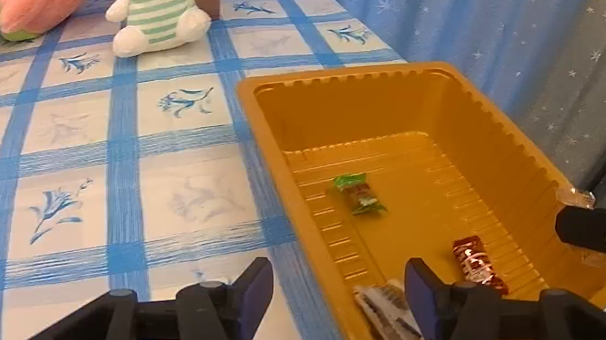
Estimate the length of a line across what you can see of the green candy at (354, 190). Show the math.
Actual size ≈ 3.6 cm
Endpoints: (345, 174), (368, 213)
Size in the image = √((368 − 345)² + (213 − 174)²) = 45 px
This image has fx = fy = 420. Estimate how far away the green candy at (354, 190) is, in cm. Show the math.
Depth = focal length × actual size ÷ size in the image = 420 × 3.6 ÷ 45 = 33.6 cm
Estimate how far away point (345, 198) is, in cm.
32.4
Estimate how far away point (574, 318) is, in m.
0.080
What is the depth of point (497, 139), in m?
0.336
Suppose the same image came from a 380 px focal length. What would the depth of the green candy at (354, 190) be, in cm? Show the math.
Depth = focal length × actual size ÷ size in the image = 380 × 3.6 ÷ 45 = 30.4 cm
